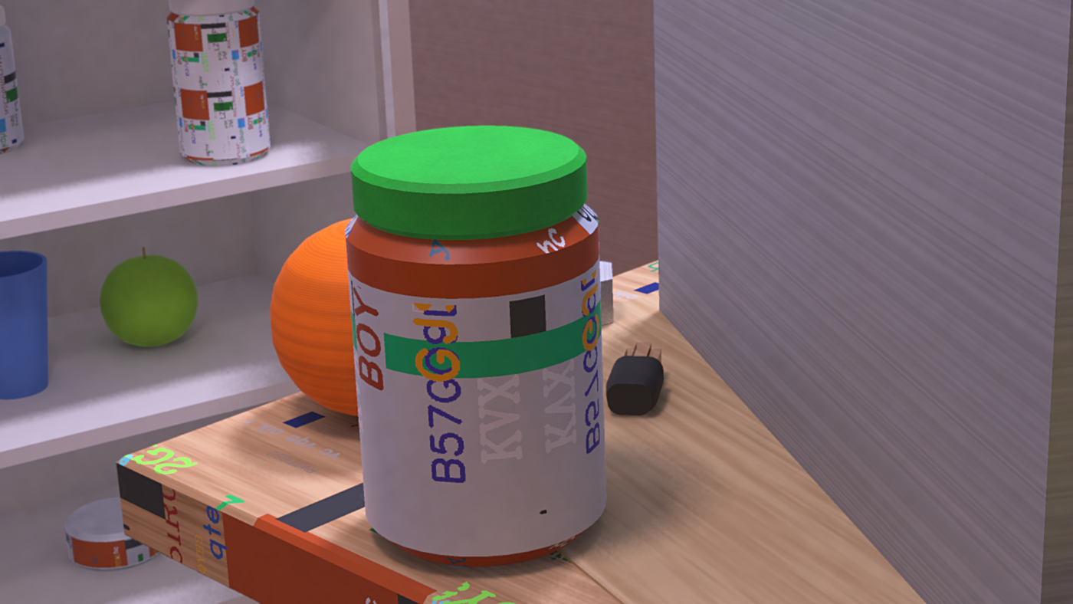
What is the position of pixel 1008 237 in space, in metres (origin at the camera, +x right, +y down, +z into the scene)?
(0.105, -0.014, 0.447)

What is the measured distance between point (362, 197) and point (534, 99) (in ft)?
14.53

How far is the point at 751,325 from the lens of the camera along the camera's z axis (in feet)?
2.08

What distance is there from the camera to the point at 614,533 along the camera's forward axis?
0.56m

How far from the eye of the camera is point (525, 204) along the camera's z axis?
0.51 m

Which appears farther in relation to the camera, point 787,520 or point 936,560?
point 787,520

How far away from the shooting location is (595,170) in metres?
4.29

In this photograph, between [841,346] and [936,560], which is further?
[841,346]

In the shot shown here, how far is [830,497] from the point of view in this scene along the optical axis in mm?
579

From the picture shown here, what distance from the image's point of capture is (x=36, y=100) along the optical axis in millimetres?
1769

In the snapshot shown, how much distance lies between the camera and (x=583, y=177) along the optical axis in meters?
0.53

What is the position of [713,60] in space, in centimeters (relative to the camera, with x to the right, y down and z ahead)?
(5.7, -7.7, 64.1)

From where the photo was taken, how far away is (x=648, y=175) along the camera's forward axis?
4243mm

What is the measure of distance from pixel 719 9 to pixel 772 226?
75 mm

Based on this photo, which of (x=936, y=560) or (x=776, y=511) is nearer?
(x=936, y=560)

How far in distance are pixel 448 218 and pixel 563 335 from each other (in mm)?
46

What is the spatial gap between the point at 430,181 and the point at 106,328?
1.33 m

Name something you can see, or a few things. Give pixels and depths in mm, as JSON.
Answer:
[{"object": "plug", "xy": [635, 381], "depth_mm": 639}]
